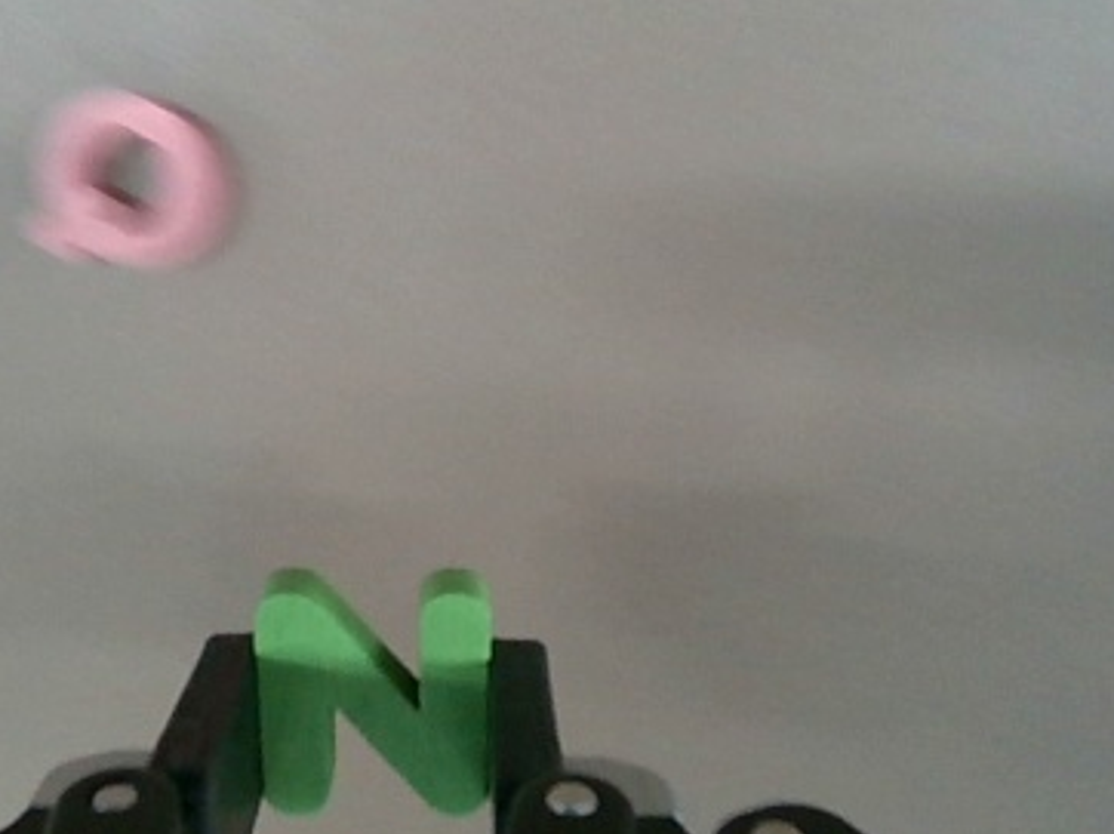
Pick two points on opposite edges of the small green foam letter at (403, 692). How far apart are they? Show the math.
Actual span ≈ 2.8 cm
Opposite edges: (260, 692), (487, 692)
Apparent span = 487 - 260 = 227 px
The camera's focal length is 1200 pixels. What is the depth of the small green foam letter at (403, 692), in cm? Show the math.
Depth = focal length * actual span / apparent span = 1200 * 2.8 / 227 = 14.8 cm
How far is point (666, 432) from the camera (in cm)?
23.4
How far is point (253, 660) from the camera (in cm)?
15.2
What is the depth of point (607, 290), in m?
0.23
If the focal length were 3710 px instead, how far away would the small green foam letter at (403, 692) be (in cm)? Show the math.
Depth = focal length * actual span / apparent span = 3710 * 2.8 / 227 = 45.8 cm
